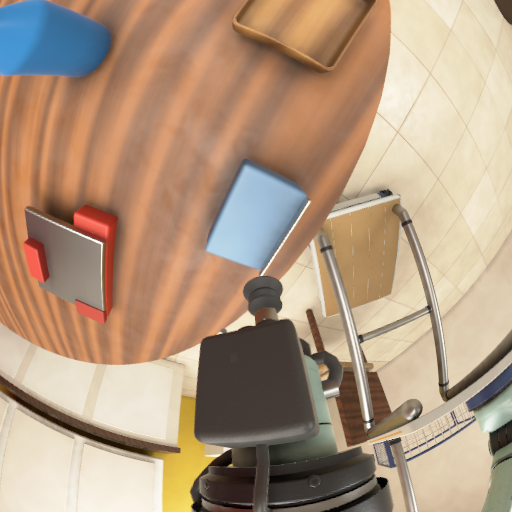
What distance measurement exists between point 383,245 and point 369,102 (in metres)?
1.03

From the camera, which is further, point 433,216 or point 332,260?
point 433,216

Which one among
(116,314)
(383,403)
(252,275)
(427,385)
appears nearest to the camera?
(252,275)

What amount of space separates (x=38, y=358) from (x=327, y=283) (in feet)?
7.72

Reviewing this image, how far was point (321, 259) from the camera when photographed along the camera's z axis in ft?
3.39

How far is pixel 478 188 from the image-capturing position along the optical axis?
3.126ft

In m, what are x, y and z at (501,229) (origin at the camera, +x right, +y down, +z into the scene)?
(2.537, -0.274, 1.194)

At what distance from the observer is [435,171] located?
90.4 cm

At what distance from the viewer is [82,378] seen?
119.3cm

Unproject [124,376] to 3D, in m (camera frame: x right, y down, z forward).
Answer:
(-1.132, 1.037, 1.437)

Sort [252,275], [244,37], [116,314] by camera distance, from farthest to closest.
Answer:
[116,314] > [252,275] > [244,37]

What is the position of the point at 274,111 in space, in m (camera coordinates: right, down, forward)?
(0.016, -0.128, 0.163)

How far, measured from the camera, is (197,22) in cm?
10.4

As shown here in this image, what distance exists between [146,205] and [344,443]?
387.1 centimetres

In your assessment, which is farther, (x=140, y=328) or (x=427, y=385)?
(x=427, y=385)

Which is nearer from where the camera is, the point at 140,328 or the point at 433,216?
the point at 140,328

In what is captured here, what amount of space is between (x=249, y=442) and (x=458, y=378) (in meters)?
2.92

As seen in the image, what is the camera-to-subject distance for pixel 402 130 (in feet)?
2.57

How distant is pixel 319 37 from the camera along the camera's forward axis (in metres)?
0.11

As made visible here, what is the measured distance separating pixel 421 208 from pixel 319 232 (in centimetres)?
78.7

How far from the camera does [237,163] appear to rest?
0.622ft

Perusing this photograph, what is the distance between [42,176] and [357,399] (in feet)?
4.63

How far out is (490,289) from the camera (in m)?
1.38
